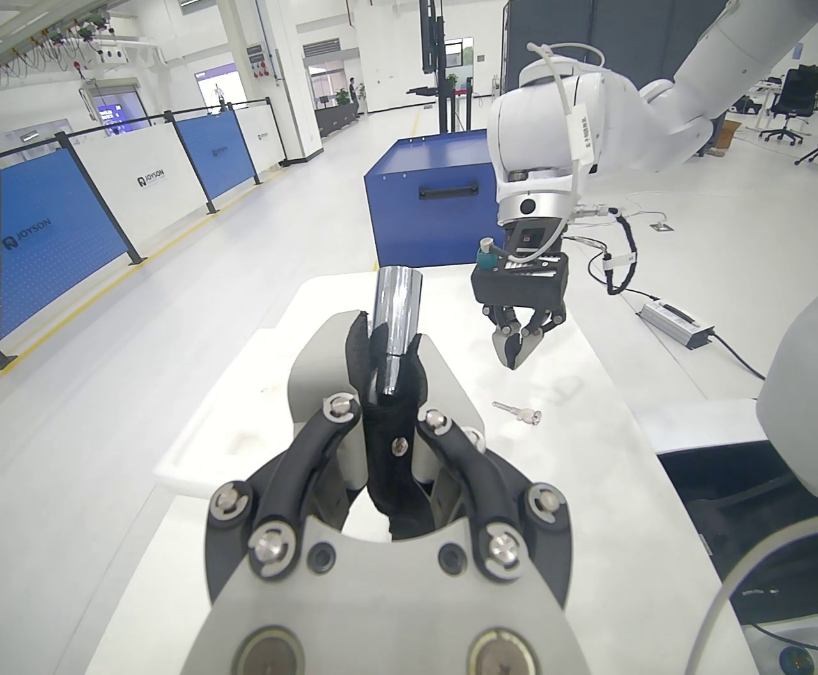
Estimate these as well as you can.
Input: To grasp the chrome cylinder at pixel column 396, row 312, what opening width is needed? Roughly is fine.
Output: 0.02 meters
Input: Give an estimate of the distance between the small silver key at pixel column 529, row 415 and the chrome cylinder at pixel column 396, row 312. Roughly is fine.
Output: 0.36 meters
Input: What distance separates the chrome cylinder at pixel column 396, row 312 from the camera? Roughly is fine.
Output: 0.12 meters
